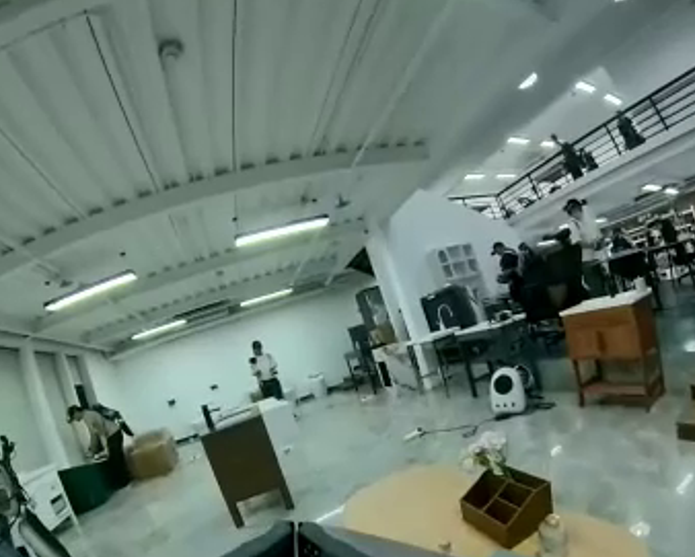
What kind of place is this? A large indoor workspace with a shiny floor
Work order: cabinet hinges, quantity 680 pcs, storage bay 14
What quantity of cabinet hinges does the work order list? 680 pcs
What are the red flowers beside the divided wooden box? The flowers beside the divided box are white, not red, though their exact kind isn't clear.
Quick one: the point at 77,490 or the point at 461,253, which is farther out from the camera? the point at 461,253
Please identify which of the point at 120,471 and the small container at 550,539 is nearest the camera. the small container at 550,539
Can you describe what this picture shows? A tilted view of a big, bright hall where several people stand or work among tables, cabinets and equipment, with a railed upper level on the right.
